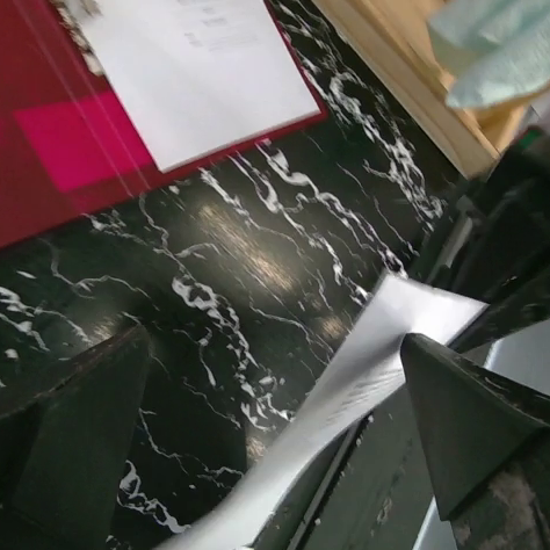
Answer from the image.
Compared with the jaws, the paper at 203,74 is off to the left.
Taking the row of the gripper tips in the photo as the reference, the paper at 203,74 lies above it.
